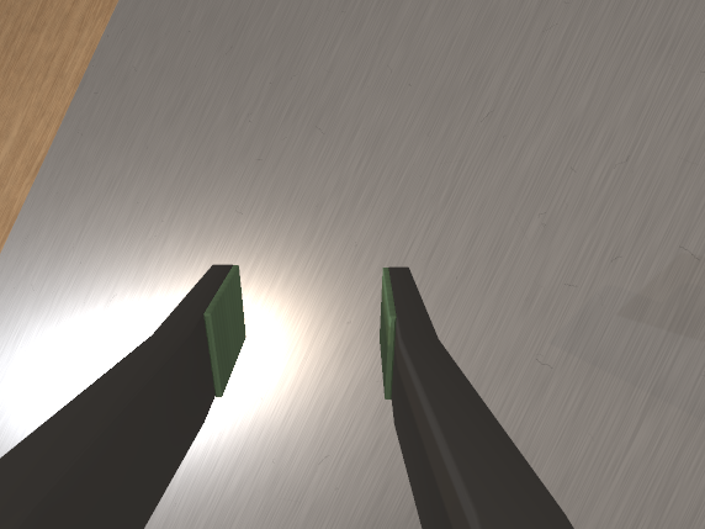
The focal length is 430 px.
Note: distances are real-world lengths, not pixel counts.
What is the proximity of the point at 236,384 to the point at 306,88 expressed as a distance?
14.7cm

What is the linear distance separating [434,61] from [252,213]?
11.0 cm

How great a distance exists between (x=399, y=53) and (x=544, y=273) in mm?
117

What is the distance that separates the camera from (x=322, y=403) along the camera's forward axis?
182 millimetres

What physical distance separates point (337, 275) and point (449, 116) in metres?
0.082

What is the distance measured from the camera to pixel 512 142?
0.168m

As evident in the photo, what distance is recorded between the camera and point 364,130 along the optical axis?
197mm

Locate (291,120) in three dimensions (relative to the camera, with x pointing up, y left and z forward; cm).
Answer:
(7.2, 3.0, 21.6)

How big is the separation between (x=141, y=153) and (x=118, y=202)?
32 mm

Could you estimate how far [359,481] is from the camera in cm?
17.0

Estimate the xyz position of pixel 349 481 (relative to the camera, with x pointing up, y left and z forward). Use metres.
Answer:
(-0.085, 0.001, 0.172)

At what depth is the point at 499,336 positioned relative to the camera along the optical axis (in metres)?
0.158

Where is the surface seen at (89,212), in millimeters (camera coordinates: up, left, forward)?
(32, 162, 270)

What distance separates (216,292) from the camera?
93 millimetres

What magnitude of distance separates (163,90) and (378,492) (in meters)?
0.246

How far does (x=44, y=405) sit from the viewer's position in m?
0.255

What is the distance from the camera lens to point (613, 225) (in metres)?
0.148

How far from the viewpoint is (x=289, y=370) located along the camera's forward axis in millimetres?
192
